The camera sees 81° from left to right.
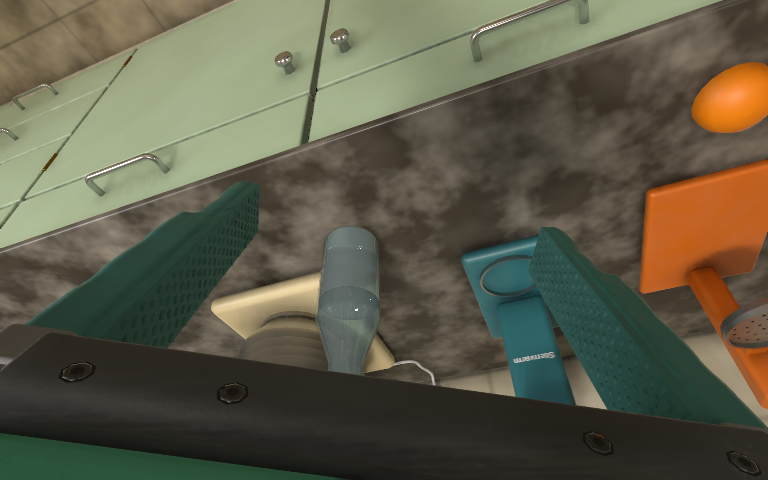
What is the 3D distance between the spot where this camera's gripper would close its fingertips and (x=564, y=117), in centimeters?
33.2

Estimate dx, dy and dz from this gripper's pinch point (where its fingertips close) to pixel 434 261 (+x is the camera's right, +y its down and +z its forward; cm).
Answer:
(6.5, 3.6, 42.3)

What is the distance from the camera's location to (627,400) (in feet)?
0.400

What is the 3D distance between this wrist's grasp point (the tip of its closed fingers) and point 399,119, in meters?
0.277

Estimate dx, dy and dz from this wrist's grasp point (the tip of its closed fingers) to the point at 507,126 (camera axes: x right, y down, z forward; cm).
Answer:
(12.2, -11.3, 25.9)

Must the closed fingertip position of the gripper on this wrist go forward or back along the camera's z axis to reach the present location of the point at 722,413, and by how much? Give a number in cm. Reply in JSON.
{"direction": "back", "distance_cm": 10.9}

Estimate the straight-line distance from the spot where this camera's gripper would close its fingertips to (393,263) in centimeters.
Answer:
42.6

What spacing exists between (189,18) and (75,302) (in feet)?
4.545

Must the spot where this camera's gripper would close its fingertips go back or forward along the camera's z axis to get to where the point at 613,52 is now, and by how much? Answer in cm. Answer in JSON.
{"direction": "forward", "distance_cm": 20.2}

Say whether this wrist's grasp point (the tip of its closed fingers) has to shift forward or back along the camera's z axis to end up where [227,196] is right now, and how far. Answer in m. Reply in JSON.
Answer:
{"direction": "back", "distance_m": 0.028}

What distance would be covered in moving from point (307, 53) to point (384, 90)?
240 mm

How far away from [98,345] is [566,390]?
1.904 feet

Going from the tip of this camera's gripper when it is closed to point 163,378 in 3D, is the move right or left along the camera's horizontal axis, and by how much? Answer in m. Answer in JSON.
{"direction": "left", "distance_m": 0.041}

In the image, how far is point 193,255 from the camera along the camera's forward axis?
0.451 ft

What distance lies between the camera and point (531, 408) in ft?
0.252

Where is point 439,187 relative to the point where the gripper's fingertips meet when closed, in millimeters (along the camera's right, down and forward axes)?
(59, -57, 320)

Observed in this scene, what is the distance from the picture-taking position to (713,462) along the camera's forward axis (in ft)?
0.234

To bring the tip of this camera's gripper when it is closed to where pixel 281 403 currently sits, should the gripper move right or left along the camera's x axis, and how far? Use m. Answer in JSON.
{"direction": "left", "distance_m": 0.022}

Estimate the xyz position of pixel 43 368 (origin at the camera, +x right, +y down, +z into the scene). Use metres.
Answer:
(-0.052, 0.020, 0.069)

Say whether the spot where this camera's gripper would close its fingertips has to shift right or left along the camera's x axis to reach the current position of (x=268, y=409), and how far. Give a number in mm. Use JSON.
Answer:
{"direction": "left", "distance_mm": 24}
